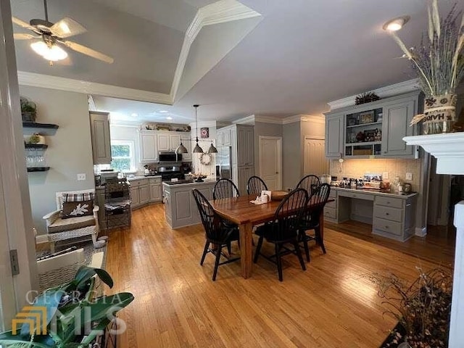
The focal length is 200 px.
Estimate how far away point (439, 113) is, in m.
0.88
